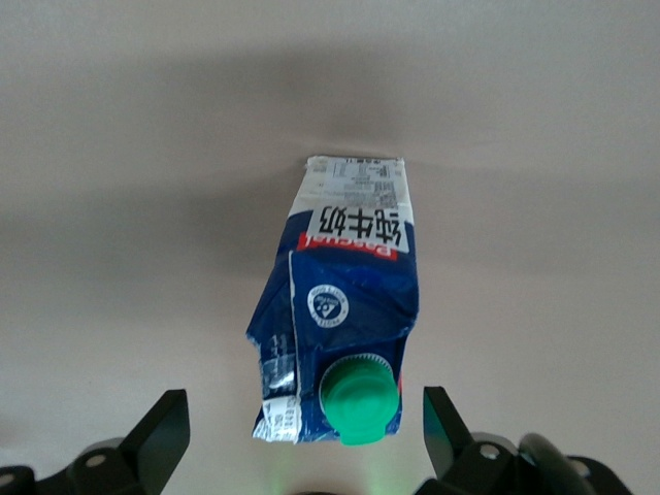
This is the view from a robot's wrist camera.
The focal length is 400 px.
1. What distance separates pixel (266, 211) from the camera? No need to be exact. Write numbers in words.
thirty-four centimetres
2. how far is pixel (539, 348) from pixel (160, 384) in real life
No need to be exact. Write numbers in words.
forty-two centimetres
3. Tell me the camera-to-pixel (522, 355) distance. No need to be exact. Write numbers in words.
forty centimetres
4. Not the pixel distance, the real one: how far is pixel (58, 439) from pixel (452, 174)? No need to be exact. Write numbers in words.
sixty-two centimetres
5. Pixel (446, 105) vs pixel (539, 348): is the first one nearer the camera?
yes
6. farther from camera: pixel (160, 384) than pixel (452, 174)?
yes
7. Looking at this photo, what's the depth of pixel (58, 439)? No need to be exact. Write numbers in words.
fifty-four centimetres
